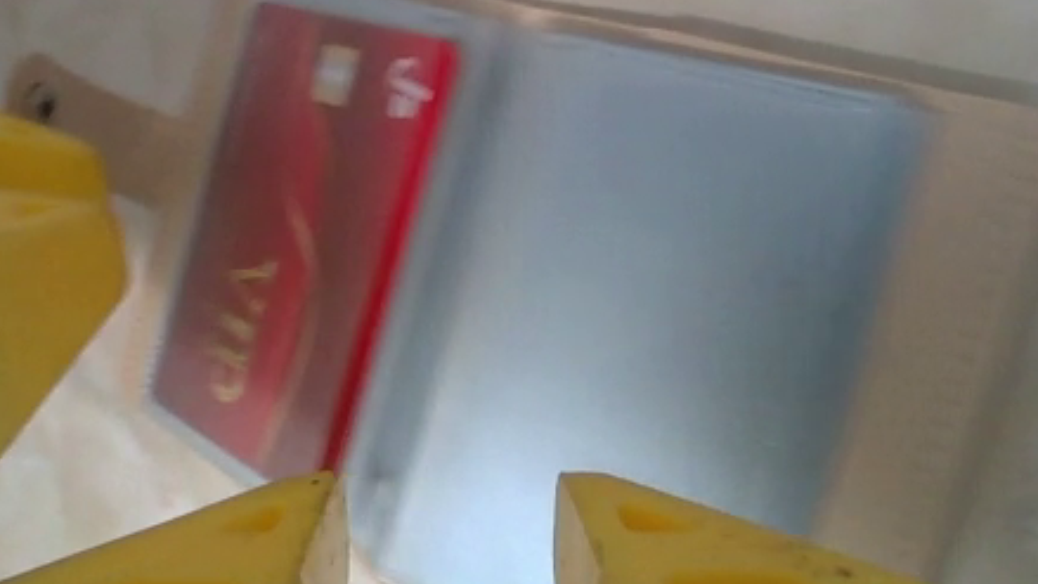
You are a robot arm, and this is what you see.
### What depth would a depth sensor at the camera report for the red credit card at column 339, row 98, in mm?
The camera sees the red credit card at column 339, row 98 at a depth of 174 mm.

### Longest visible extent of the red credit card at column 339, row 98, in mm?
Measured end to end, the red credit card at column 339, row 98 is approximately 86 mm.

